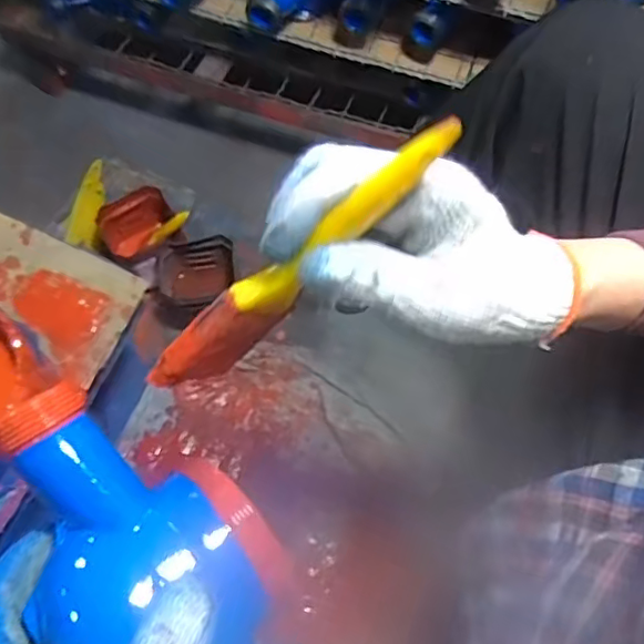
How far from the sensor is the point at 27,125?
893 mm

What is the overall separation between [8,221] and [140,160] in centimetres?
36.2

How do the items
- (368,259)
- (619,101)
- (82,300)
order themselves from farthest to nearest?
(82,300) → (619,101) → (368,259)

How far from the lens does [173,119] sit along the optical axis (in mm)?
917

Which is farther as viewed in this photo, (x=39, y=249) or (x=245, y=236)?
(x=245, y=236)

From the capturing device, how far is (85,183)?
837 millimetres

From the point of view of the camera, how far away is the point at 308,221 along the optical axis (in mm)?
249

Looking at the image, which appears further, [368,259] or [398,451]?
[398,451]

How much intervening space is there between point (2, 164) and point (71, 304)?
1.424 feet

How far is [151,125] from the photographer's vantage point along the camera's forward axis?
35.78 inches

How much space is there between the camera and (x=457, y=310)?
0.872 feet

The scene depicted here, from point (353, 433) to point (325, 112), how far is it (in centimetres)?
39.2

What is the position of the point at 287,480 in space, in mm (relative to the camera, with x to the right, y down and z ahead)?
(-38, 173, 701)

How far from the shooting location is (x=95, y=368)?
1.720 ft

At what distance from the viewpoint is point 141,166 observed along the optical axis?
87.5cm

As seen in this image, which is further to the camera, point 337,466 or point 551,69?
point 337,466

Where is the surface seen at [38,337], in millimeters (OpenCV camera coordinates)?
(-232, 13, 522)

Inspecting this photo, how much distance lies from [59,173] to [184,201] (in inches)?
6.88

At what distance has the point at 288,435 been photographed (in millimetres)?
715

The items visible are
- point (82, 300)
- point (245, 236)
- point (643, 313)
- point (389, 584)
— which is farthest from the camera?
point (245, 236)

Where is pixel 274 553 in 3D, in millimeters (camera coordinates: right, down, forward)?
(-20, 99, 276)

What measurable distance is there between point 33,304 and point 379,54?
17.75 inches

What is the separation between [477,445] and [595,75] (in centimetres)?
41.3
